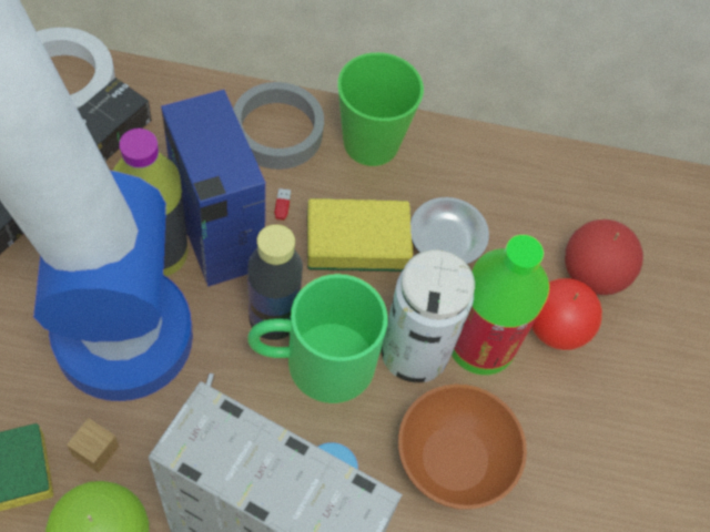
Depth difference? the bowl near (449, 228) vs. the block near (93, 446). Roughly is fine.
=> 16 centimetres
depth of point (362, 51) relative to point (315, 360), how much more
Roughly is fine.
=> 64 centimetres
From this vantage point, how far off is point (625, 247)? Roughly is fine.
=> 94 centimetres
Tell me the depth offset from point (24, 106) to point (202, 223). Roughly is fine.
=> 27 centimetres
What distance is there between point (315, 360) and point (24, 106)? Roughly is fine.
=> 35 centimetres
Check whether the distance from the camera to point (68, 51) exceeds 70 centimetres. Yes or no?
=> yes
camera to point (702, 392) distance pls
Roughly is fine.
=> 95 centimetres
